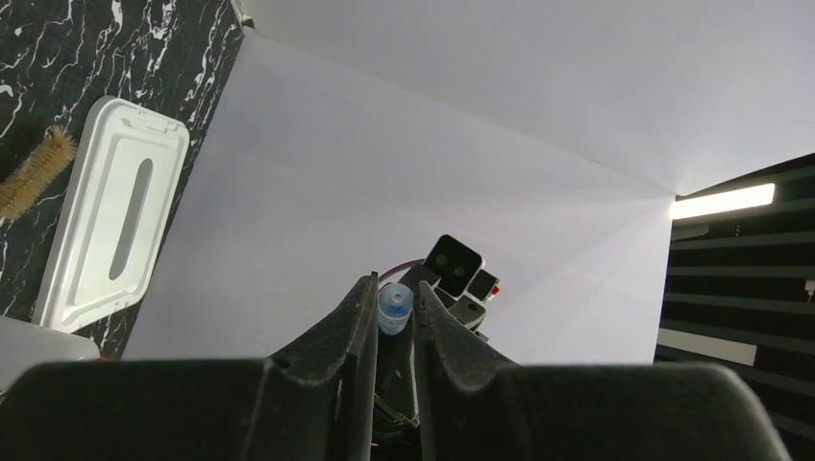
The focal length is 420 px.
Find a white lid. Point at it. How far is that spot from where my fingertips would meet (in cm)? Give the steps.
Where the fingertips would meet: at (393, 284), depth ≈ 14.9 cm
White lid: at (134, 143), depth ≈ 50.7 cm
Forward = object depth - fingertip depth = 50.7 - 14.9 = 35.8 cm
Right of the fingertips ≈ -32.6 cm
Down from the fingertips ≈ -13.0 cm
Total distance = √(forward² + right² + down²) = √(35.8² + (-32.6)² + (-13.0)²) = 50.1 cm
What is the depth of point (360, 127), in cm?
82.5
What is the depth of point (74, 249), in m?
0.46
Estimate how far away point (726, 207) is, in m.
2.28
